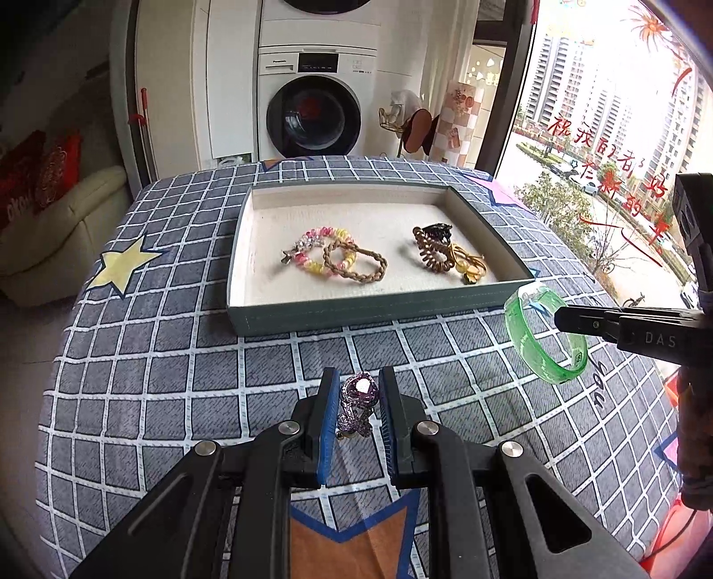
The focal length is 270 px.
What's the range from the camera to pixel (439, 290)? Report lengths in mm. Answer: 214 millimeters
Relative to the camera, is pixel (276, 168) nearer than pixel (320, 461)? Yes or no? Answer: no
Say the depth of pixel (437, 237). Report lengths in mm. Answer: 312 millimeters
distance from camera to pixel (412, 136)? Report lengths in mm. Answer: 1131 millimeters
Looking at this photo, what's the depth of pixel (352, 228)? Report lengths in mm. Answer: 317 millimeters
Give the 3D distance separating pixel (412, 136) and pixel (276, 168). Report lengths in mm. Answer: 981 millimeters
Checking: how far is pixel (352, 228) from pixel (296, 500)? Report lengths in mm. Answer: 281 millimeters
